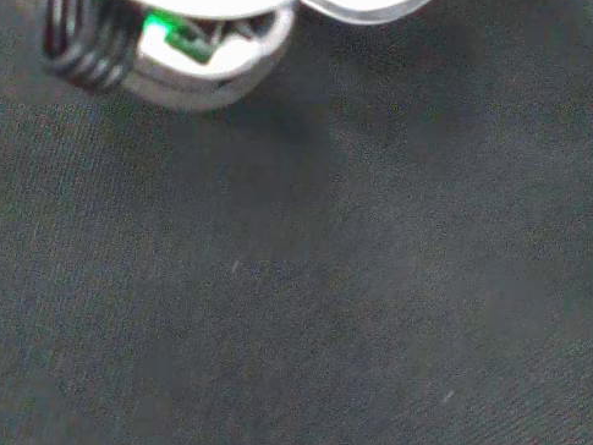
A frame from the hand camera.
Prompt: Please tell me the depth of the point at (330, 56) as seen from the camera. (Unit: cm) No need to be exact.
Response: 14cm

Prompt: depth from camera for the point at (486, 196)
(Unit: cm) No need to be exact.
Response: 13cm

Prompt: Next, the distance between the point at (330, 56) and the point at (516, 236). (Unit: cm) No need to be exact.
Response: 5cm

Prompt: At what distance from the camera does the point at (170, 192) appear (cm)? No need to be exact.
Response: 12cm

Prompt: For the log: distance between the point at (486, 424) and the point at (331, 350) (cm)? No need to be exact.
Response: 3cm

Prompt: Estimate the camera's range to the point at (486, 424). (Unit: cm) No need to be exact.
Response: 11cm

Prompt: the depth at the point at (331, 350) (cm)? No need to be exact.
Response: 12cm

